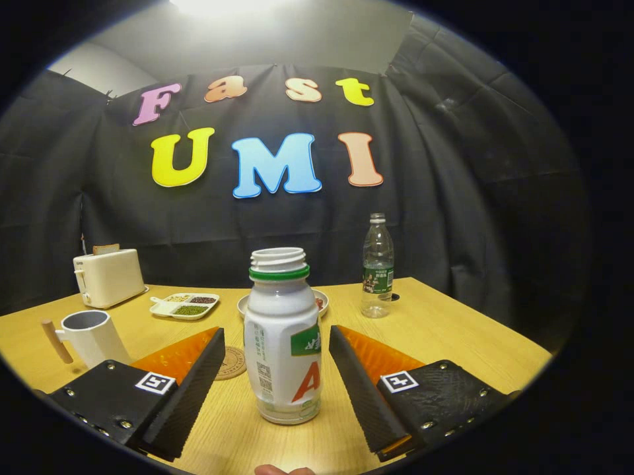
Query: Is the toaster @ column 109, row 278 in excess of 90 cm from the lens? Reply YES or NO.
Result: NO
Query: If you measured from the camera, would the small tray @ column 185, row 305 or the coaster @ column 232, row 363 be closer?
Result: the coaster
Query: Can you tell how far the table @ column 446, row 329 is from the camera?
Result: 31.9 cm
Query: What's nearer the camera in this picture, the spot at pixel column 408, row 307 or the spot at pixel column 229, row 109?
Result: the spot at pixel column 408, row 307
